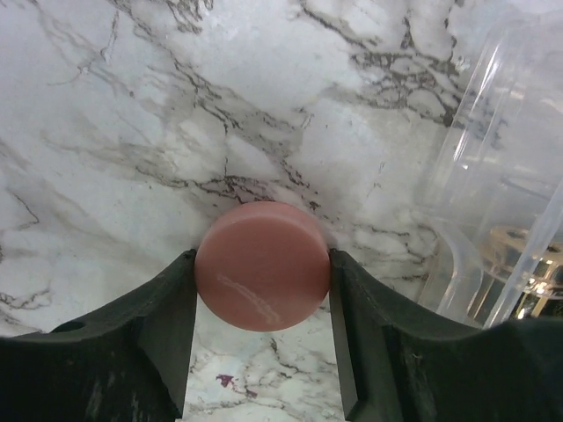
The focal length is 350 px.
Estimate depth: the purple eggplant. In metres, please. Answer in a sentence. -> I can't spot any purple eggplant.
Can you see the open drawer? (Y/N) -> N.
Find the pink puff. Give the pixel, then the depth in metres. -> 265,277, 0.134m
